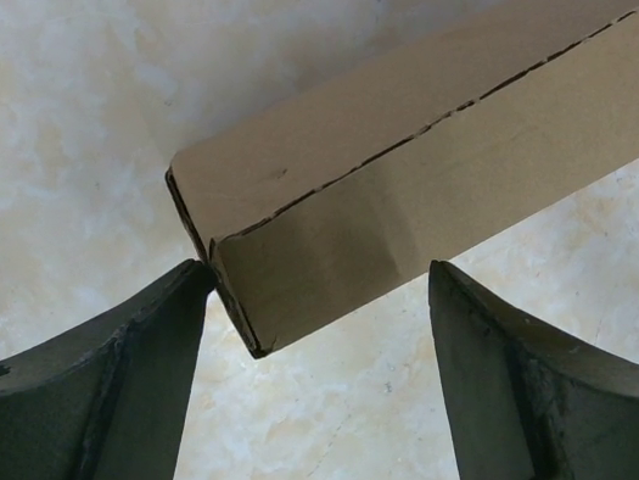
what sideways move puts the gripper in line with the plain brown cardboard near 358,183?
1.2cm to the right.

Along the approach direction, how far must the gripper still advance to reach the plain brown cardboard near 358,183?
1.7cm.

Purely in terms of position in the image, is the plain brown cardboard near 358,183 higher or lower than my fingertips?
Higher.

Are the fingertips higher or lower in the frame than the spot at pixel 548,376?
Higher.

